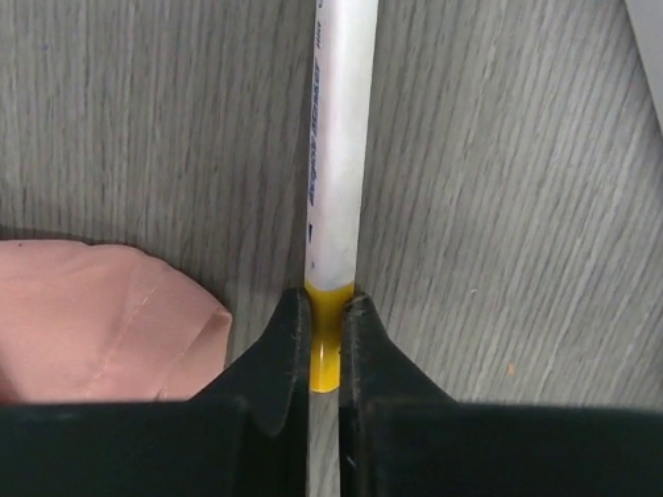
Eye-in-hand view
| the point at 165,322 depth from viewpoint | 6.1 inches |
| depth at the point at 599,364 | 5.9 inches |
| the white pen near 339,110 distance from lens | 4.4 inches |
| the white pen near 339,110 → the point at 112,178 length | 2.7 inches |
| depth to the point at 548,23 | 4.8 inches |
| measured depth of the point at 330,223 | 4.9 inches |
